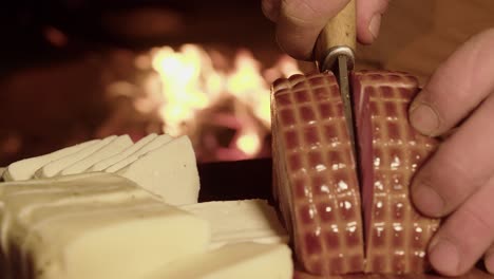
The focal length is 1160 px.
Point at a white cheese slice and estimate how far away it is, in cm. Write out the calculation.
Position in the image: (241, 222)
Edges: (181, 207), (287, 233)
Size in pixels = √((287 - 181)² + (233 - 207)²) = 109 px
Physical size ≈ 5.0 cm
Distance from the camera = focal length · physical size / size in pixels = 1160 · 5.0 / 109 = 53.2 cm
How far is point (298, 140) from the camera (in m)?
0.503
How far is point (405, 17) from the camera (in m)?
0.696
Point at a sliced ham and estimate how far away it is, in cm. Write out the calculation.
Position in the image: (335, 175)
Edges: (328, 74), (371, 271)
Size in pixels = √((371 - 328)² + (271 - 74)²) = 202 px
Physical size ≈ 8.6 cm
Distance from the camera = focal length · physical size / size in pixels = 1160 · 8.6 / 202 = 49.4 cm
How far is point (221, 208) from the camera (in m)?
0.543
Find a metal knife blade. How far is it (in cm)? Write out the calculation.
Position in the image: (346, 98)
Edges: (340, 55), (356, 160)
Size in pixels = √((356 - 340)² + (160 - 55)²) = 106 px
Physical size ≈ 4.8 cm
Distance from the camera = focal length · physical size / size in pixels = 1160 · 4.8 / 106 = 52.5 cm
